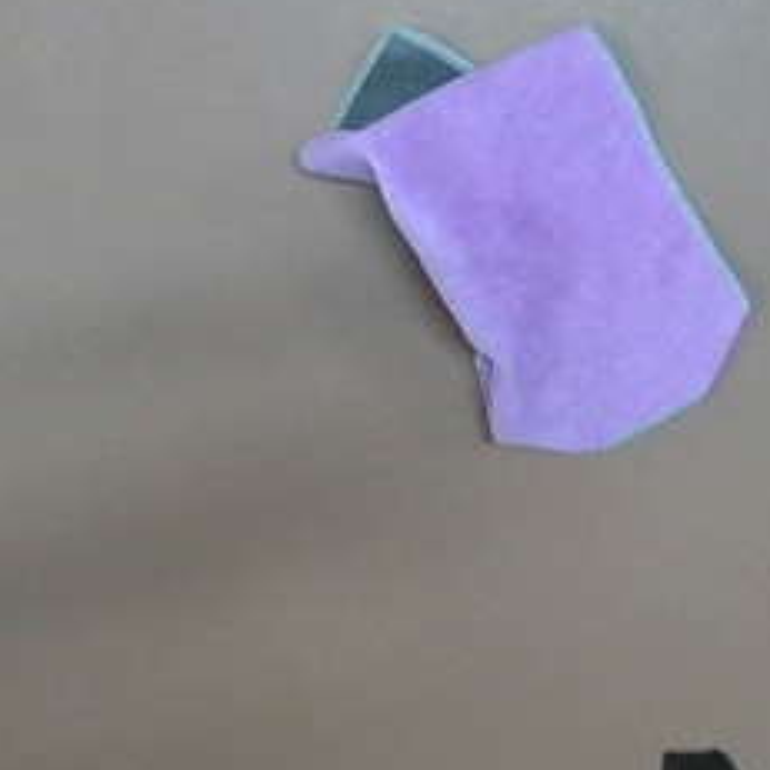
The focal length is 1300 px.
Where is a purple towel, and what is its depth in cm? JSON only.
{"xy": [541, 208], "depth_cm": 58.8}
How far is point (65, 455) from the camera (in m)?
0.622
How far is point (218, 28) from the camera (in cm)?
59.0
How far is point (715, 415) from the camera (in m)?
0.610
